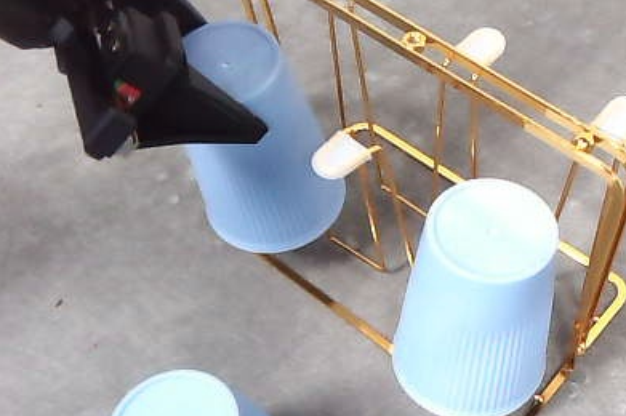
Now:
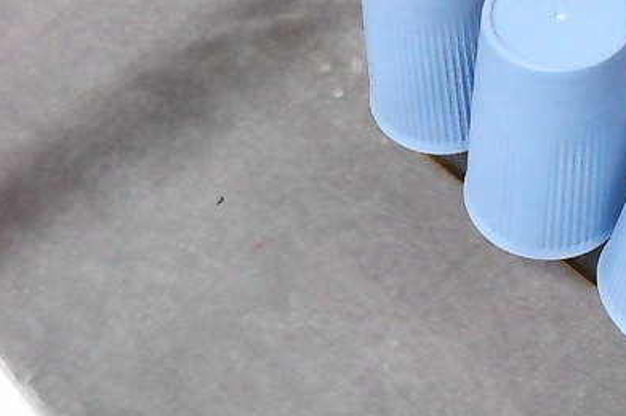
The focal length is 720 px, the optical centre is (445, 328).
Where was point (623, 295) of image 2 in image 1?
[412, 371]
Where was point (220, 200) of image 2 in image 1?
[58, 303]
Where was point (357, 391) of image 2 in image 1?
out of view
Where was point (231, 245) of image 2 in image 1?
[69, 345]
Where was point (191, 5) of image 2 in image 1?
[31, 119]
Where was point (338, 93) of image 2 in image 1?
[174, 199]
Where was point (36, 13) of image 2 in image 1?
out of view
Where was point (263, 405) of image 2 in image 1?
out of view
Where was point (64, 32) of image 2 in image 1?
out of view
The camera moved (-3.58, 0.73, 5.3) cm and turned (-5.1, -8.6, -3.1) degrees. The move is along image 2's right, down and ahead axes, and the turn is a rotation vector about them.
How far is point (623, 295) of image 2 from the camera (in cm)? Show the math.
Match in image 1: (412, 371)
Lens distortion: small
Corrected for the turn = (412, 371) rotated by (5.1, 8.6, 3.1) degrees = (520, 308)
Disparity in x = 520 - 623 = -103 px
Pixels from centre = 520 - 445 = 75 px
Depth = (focal length · move right - pixels from centre · move ahead) / disparity = (720 · (-3.58) - 75 · 5.3) / (-103) = (-2577.6 - 397.5) / (-103) = -2975.1 / (-103) = 28.9 cm
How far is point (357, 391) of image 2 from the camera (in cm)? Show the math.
Match in image 1: out of view, so can't triangulate
Depth by eye ≈ 37.3 cm
